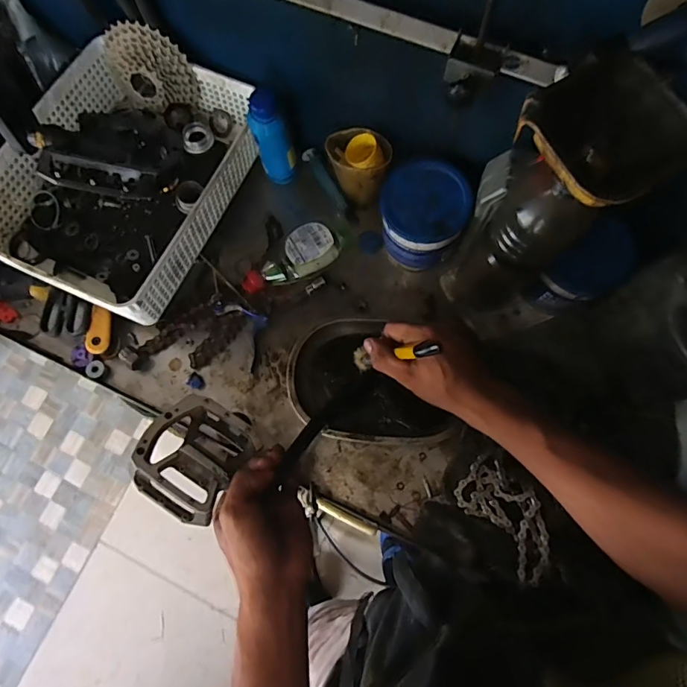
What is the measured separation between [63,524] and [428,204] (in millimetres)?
1447

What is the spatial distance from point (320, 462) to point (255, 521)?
171 mm

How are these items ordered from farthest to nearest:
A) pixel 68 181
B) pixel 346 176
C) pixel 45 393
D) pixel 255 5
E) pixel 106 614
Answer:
pixel 45 393 > pixel 106 614 > pixel 346 176 > pixel 255 5 > pixel 68 181

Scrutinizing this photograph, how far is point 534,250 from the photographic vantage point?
412 millimetres

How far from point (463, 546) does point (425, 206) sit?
0.381 m

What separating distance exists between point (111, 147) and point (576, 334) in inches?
21.75

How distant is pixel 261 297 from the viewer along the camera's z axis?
618 millimetres

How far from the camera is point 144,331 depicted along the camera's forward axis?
618 millimetres

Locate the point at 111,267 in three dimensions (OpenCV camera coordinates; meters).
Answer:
(-0.296, -0.097, 0.590)

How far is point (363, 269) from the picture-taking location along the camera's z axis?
62.2cm

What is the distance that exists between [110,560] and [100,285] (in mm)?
1120

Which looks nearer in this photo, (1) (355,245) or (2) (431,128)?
(2) (431,128)

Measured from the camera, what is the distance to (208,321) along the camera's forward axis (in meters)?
0.612

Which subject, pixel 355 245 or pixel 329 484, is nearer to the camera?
pixel 329 484

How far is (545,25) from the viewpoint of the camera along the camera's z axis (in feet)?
1.197

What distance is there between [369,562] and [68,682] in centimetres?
85.3

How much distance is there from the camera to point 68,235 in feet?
1.962

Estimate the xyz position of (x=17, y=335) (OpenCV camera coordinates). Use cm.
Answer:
(-44.0, -1.1, 62.5)

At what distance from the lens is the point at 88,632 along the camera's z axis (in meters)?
1.276

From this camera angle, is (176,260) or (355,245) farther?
(355,245)

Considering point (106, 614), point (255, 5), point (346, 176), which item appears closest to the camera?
point (255, 5)

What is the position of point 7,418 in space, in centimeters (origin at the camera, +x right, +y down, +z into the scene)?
(-106.2, 23.6, 146.1)

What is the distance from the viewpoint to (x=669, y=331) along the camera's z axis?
437 mm
